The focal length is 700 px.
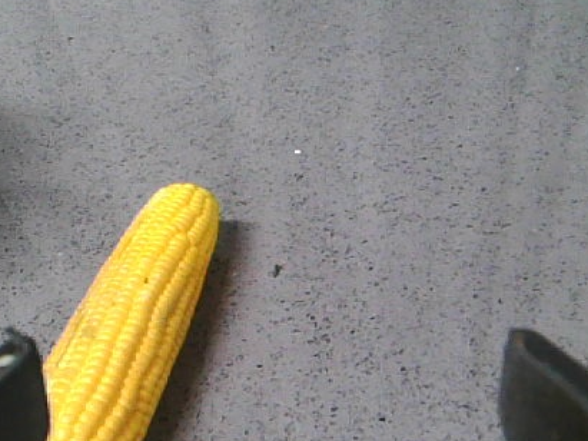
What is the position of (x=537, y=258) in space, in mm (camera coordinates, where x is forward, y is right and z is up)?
(359, 122, -19)

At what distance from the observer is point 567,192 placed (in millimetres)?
389

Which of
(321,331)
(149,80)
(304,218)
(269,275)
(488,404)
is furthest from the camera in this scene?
(149,80)

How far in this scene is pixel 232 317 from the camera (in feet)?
1.140

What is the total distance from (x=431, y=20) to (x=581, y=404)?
1.577 feet

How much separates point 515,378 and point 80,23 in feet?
1.796

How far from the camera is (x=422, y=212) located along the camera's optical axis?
0.387 metres

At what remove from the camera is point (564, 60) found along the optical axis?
477 millimetres

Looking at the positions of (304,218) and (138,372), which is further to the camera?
(304,218)

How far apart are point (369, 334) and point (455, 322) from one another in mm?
41

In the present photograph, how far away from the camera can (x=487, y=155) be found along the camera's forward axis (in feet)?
1.364

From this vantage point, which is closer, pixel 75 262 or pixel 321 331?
pixel 321 331

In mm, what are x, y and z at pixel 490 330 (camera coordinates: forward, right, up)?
(331, 91, -50)

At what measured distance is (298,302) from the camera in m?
0.350

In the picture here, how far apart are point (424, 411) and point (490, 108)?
220mm

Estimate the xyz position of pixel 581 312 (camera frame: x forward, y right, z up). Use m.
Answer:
(0.334, 0.133, -0.043)

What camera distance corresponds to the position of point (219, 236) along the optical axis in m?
0.388

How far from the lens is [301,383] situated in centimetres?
31.9

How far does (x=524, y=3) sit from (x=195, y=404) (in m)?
0.395

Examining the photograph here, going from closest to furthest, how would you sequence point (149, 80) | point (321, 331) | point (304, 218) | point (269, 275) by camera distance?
1. point (321, 331)
2. point (269, 275)
3. point (304, 218)
4. point (149, 80)

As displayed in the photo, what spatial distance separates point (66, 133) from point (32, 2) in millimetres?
209

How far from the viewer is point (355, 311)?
13.55 inches
